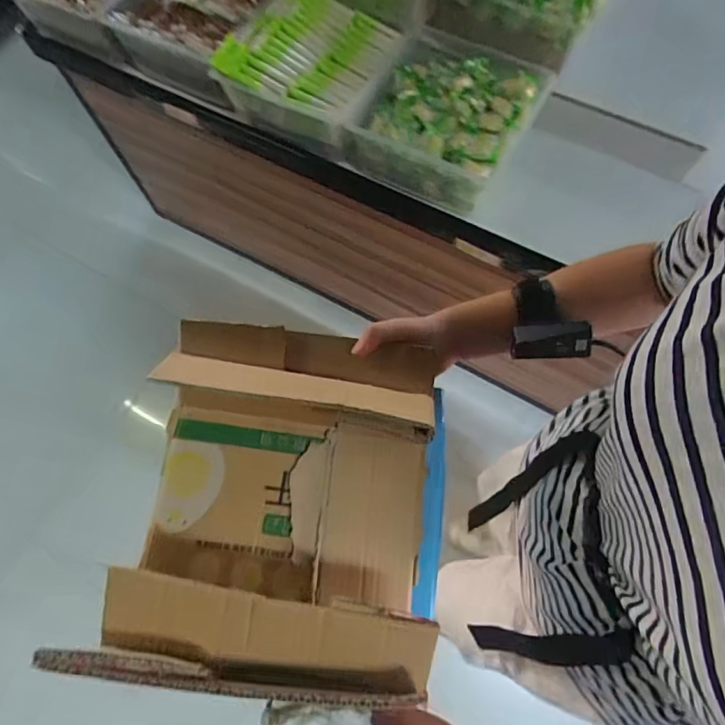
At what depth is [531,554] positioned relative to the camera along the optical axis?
487 mm

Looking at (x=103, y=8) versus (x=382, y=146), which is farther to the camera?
(x=103, y=8)

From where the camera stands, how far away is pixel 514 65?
0.875m

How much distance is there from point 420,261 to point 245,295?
2.861ft

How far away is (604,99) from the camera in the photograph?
47.70 inches

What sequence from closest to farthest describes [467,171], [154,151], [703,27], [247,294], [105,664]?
1. [105,664]
2. [467,171]
3. [703,27]
4. [154,151]
5. [247,294]

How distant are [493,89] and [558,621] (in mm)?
848

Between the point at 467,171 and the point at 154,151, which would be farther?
the point at 154,151

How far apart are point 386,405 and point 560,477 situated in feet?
0.631

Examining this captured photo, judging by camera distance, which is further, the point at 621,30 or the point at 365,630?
the point at 621,30

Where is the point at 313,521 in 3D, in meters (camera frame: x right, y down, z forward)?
(-0.043, 0.140, 0.423)

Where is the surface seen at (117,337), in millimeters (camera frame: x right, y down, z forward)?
(-1117, -112, 2196)

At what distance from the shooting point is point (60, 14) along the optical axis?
1.061m

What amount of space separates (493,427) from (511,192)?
2.316 feet

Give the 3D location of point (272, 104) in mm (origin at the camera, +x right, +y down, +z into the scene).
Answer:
(-173, -496, 929)

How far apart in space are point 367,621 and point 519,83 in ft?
2.952

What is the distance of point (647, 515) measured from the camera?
0.271 m

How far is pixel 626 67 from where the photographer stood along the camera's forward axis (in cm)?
114.6

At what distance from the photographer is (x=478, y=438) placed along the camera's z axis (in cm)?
136.6

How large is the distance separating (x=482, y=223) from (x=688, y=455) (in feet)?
2.411

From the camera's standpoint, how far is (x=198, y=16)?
40.40 inches

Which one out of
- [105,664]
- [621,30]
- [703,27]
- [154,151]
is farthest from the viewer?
[154,151]

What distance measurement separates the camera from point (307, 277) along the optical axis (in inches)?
61.94
